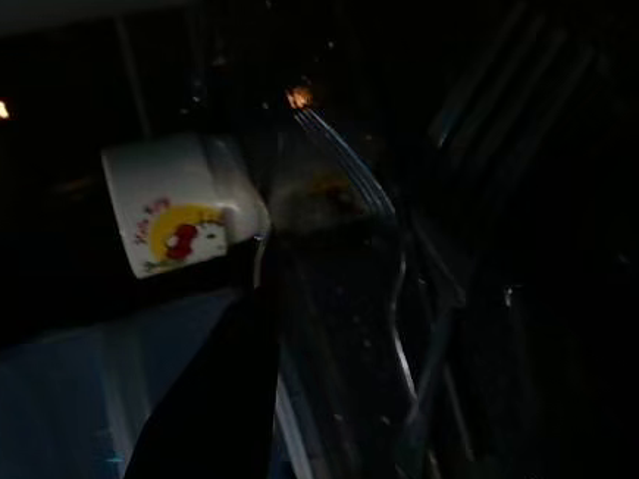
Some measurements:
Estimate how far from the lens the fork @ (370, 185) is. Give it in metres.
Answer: I'd estimate 0.182 m.
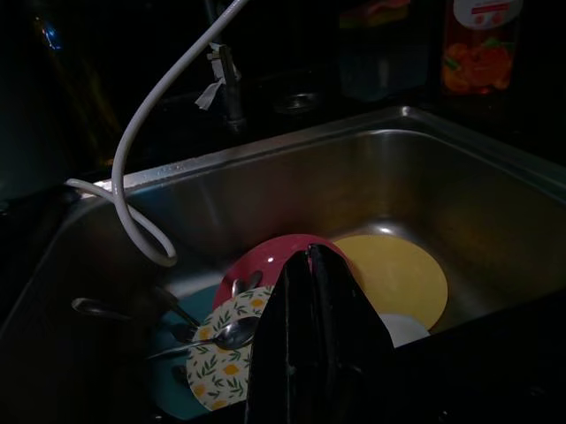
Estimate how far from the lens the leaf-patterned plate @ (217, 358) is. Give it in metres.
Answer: I'd estimate 0.440 m.
